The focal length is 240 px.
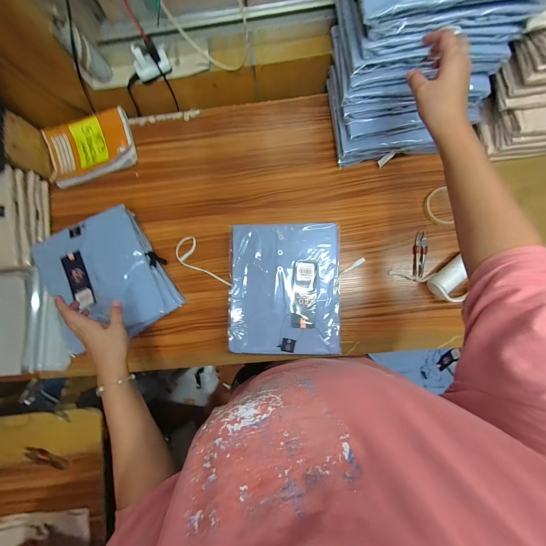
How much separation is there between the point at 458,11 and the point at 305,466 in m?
0.61

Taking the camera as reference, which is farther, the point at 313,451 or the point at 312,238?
the point at 312,238

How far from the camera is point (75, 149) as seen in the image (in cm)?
59.3

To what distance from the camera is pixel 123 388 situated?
0.36 meters

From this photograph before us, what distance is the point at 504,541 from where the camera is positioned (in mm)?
131

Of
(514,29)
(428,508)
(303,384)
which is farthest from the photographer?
(514,29)

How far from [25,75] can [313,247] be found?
65.9 centimetres

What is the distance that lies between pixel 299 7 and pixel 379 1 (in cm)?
21.1

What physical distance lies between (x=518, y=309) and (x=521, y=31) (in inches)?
17.92

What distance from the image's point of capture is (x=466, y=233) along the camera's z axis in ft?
1.02

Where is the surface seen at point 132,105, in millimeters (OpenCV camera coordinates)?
(-351, -417, 597)

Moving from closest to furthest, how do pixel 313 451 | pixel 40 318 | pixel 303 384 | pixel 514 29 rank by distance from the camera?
pixel 313 451 < pixel 303 384 < pixel 514 29 < pixel 40 318

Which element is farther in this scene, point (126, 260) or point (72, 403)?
point (72, 403)

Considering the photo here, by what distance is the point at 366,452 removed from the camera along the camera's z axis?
193 millimetres

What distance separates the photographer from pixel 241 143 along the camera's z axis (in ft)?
1.96

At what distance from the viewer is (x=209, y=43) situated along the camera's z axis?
1.700ft

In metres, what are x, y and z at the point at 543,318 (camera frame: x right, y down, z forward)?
(0.245, 0.041, 0.217)

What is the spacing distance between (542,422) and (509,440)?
1.22 inches

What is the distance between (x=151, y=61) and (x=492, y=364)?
75.5cm

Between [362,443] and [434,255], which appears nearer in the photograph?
[362,443]

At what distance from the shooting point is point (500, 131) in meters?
0.48

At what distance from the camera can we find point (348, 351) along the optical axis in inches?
20.48

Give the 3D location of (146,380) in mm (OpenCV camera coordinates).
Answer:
(-423, 361, 804)
